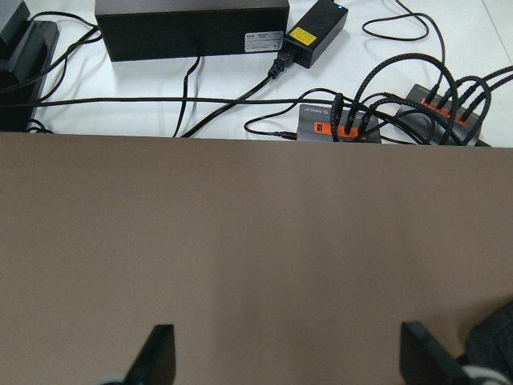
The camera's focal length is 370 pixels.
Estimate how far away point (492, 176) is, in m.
0.351
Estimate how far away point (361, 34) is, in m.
0.528
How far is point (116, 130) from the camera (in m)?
0.426
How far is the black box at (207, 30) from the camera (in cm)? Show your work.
Actual size ~ 22.1 cm
Endpoints: (101, 30), (284, 30)
Apparent size = 284 - 101 = 183 px
Distance = focal length * actual size / apparent size = 370 * 22.1 / 183 = 44.7 cm
